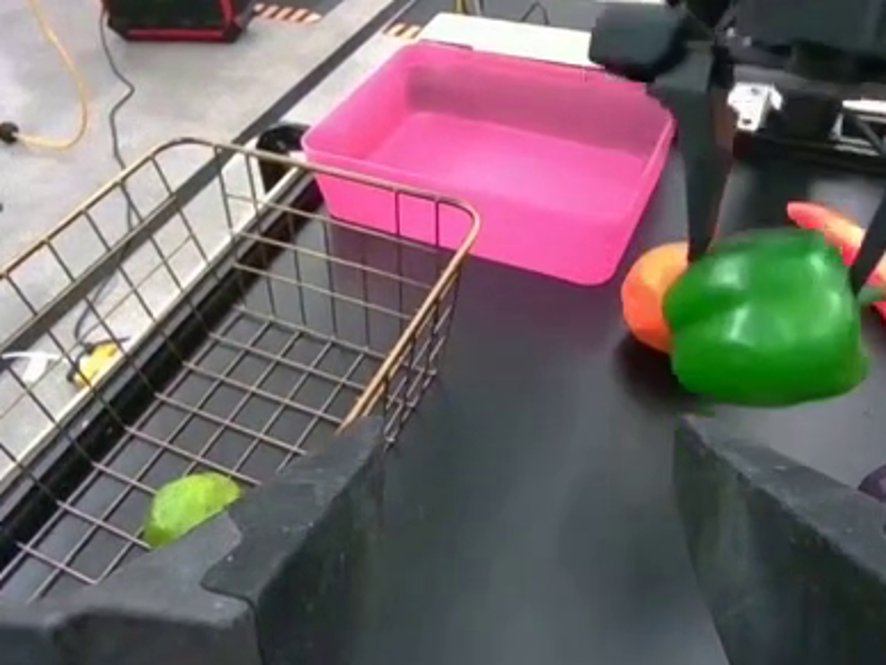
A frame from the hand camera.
1. Find the green lime in the camera frame (x right, y up, z forward) and report its coordinates in mm.
(-137, -90, 376)
2. Identify the green pepper and give its position relative to the camera as x, y, z in mm, using the axes x right, y up, z forward.
(117, 4, 292)
